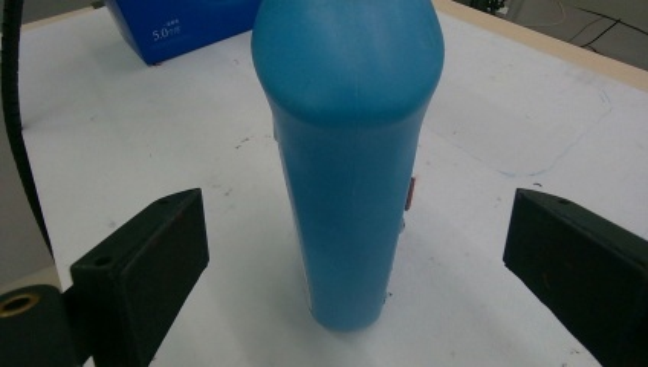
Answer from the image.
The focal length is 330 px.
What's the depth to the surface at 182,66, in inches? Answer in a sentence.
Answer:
From where the picture was taken, the surface at 182,66 is about 15.0 inches away.
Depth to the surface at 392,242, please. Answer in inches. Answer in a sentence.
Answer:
Along the camera's viewing axis, the surface at 392,242 is 5.0 inches out.
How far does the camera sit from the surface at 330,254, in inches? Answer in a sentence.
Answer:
Along the camera's viewing axis, the surface at 330,254 is 4.9 inches out.
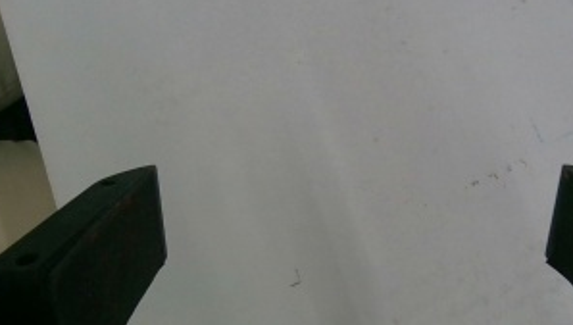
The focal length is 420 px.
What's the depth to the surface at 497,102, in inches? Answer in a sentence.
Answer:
From where the picture was taken, the surface at 497,102 is about 8.7 inches away.
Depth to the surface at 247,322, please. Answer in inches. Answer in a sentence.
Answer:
Along the camera's viewing axis, the surface at 247,322 is 8.0 inches out.
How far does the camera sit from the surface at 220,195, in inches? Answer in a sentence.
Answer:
Along the camera's viewing axis, the surface at 220,195 is 8.5 inches out.
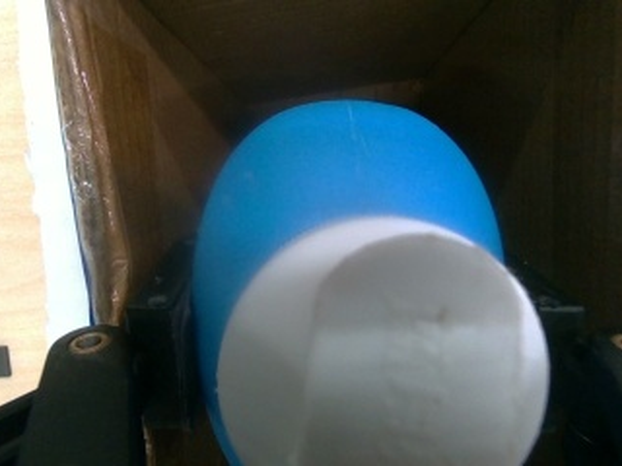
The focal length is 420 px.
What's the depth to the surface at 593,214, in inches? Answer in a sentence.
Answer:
From where the picture was taken, the surface at 593,214 is about 3.5 inches away.
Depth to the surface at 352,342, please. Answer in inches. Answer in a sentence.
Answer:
Along the camera's viewing axis, the surface at 352,342 is 2.3 inches out.
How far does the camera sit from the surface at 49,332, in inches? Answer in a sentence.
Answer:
Along the camera's viewing axis, the surface at 49,332 is 10.5 inches out.
